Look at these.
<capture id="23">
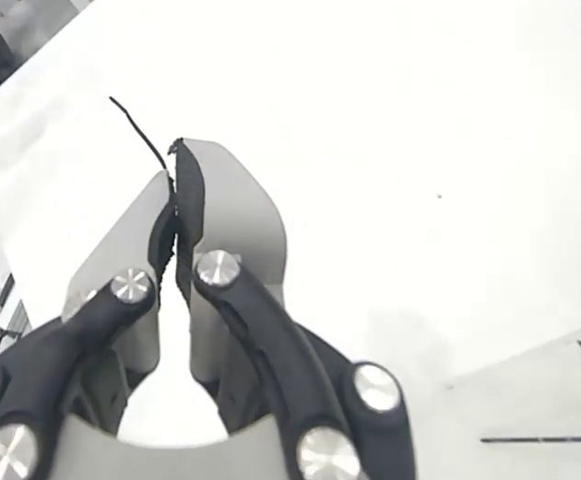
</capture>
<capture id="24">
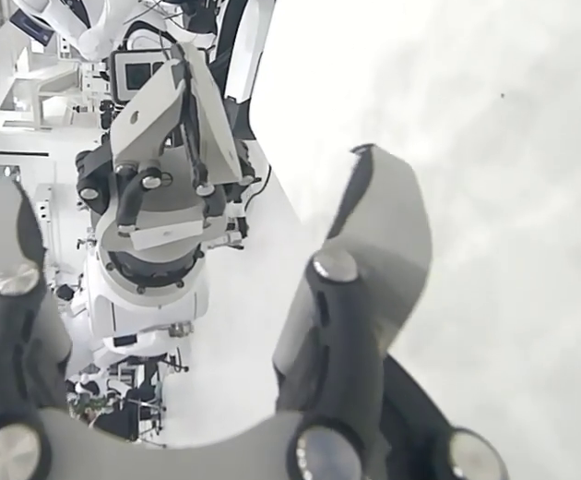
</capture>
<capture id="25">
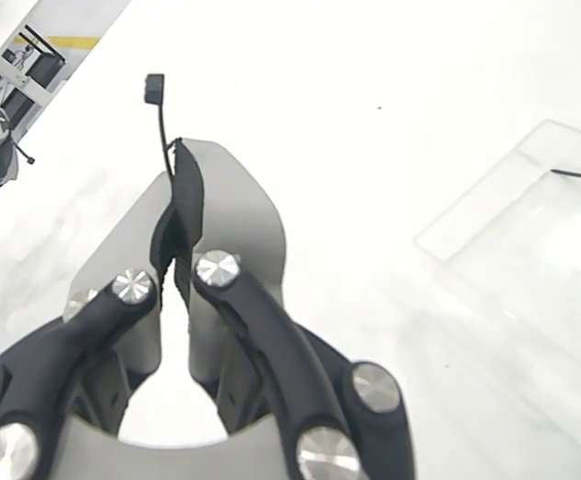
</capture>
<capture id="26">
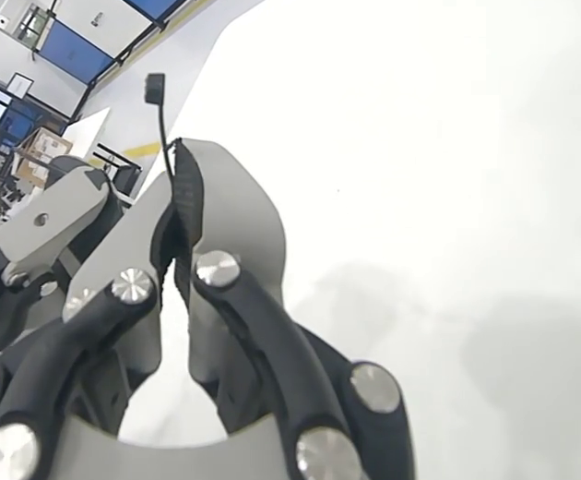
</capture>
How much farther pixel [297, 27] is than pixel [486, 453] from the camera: twenty-five centimetres.
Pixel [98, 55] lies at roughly four hundred seventeen centimetres from the camera.
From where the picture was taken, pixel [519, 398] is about twenty centimetres away.
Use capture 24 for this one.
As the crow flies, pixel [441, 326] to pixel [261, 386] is two hundred forty-one centimetres.
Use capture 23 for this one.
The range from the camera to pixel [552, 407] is thirty-one centimetres.
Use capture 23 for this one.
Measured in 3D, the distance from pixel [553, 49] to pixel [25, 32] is two hundred eighteen centimetres.
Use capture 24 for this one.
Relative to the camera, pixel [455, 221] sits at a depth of twenty-six centimetres.
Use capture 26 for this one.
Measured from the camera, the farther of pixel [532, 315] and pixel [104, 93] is pixel [104, 93].
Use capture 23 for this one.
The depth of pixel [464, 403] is thirty-two centimetres.
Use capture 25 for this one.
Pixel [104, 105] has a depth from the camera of fifty-two centimetres.
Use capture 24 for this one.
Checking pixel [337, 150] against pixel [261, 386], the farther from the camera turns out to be pixel [261, 386].
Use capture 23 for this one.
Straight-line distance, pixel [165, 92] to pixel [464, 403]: thirty-nine centimetres.
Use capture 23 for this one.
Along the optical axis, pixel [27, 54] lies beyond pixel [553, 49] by one hundred twenty-six centimetres.
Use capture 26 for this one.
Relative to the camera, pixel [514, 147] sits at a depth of twenty-four centimetres.
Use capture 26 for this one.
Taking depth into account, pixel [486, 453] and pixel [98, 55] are five hundred six centimetres apart.
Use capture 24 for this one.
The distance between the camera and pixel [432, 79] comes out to twenty-seven centimetres.
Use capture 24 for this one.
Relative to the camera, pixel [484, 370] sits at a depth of twenty-five centimetres.
